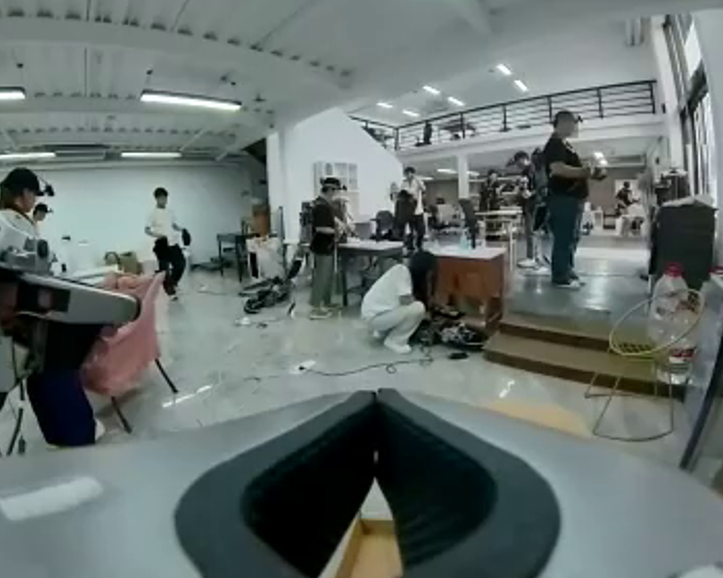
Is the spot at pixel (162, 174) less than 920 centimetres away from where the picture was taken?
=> Yes
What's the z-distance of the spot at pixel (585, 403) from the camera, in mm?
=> ~1649 millimetres
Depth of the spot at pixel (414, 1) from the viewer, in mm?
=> ~1850 millimetres
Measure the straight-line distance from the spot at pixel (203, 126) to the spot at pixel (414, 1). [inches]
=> ~176.5 inches
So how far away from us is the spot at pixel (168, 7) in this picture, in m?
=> ~1.589 metres
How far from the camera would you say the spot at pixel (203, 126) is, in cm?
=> ~481.8 centimetres
